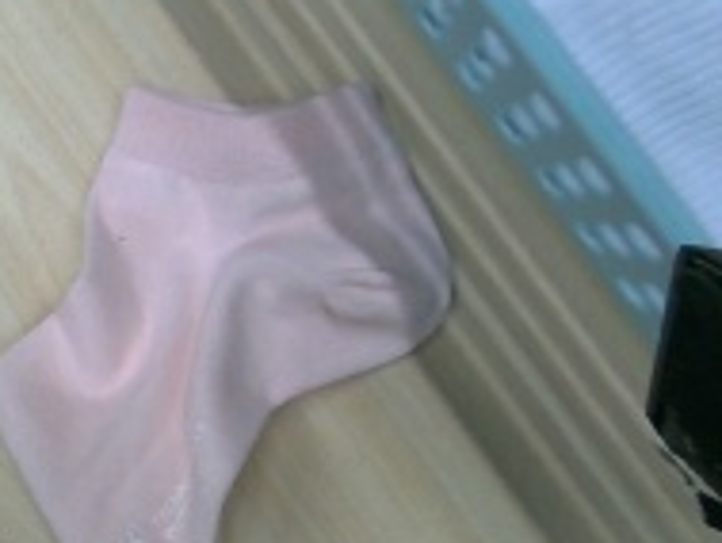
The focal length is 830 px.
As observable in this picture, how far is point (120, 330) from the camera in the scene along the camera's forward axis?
211 millimetres

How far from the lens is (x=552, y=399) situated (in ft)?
0.723

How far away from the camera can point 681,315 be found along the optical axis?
0.308ft

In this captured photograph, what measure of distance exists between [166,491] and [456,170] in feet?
0.359

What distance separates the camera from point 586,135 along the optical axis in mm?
133

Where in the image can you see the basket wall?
[456, 21]

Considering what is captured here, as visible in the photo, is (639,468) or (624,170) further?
(639,468)

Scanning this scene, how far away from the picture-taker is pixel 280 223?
0.212 m

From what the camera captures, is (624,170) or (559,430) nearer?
(624,170)

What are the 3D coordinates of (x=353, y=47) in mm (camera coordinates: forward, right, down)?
(213, -2, -57)

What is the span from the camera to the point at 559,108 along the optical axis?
5.56 inches

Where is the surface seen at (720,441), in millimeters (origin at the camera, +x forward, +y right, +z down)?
(91, 34, 16)

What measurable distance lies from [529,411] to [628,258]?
0.177ft

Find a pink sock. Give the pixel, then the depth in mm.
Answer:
[219,311], 210 mm

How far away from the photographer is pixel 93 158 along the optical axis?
209mm

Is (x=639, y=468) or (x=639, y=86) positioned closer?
(x=639, y=86)

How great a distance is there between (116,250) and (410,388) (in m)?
0.083

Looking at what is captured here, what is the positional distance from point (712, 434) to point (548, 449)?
132 millimetres

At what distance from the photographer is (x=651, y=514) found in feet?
0.732
